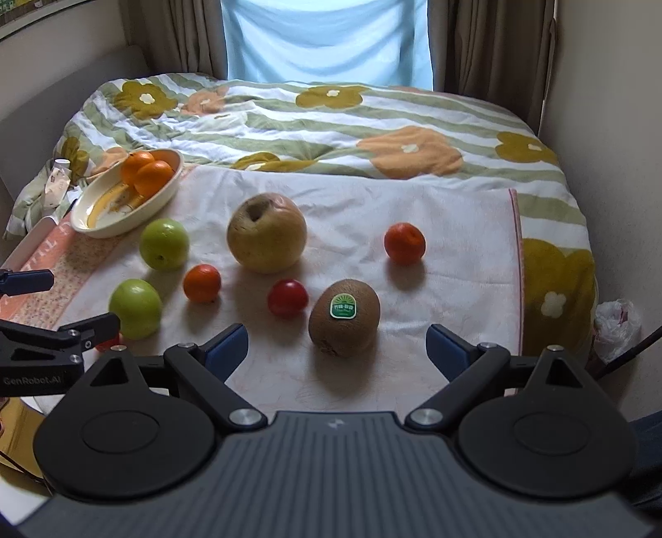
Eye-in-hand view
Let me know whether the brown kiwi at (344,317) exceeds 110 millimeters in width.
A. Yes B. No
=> B
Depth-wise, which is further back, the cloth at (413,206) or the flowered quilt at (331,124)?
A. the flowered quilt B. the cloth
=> A
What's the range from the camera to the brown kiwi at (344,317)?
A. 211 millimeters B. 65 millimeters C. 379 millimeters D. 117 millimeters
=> A
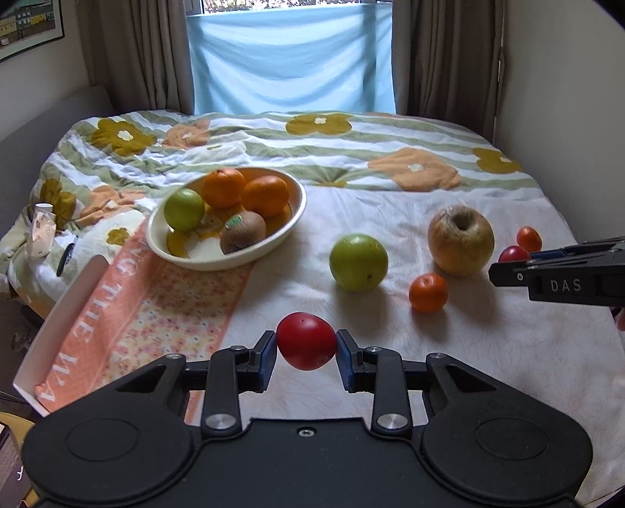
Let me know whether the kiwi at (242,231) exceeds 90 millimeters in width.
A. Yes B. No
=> B
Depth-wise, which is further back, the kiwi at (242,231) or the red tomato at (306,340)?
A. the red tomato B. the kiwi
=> B
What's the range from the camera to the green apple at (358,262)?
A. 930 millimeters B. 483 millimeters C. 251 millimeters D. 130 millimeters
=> C
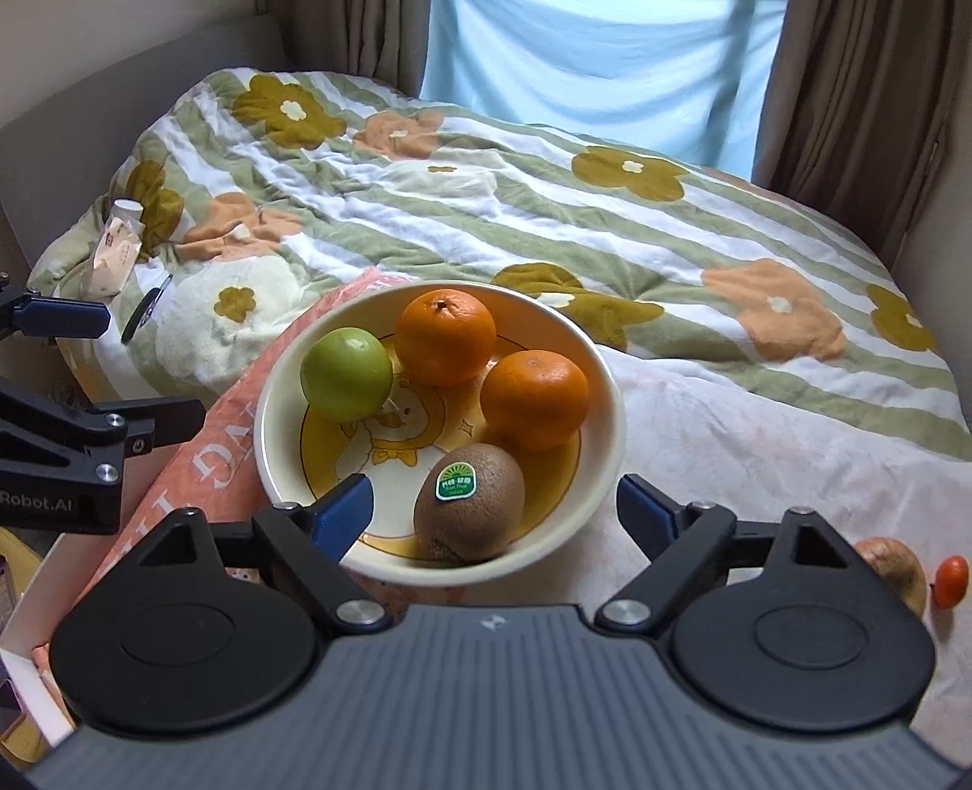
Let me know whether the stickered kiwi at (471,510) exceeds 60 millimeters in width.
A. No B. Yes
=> A
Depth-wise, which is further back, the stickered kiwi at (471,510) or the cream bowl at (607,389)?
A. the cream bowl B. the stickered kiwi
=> A
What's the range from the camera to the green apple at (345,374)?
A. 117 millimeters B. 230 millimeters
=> B
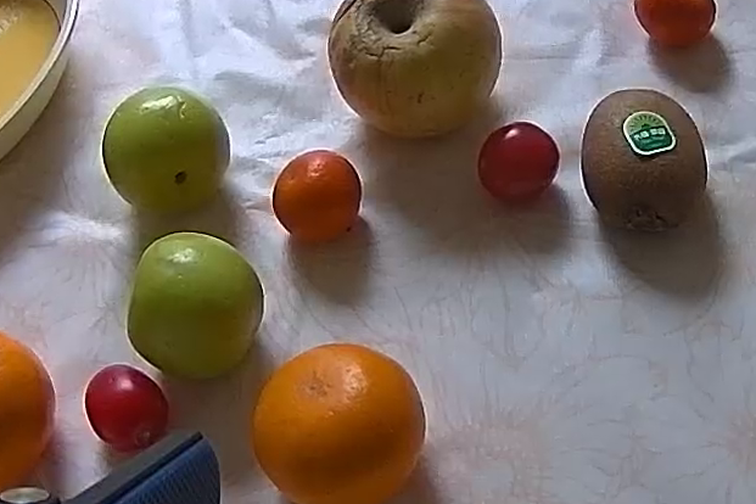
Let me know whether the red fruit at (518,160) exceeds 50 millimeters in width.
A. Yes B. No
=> B
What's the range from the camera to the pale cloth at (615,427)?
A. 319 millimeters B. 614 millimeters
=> A
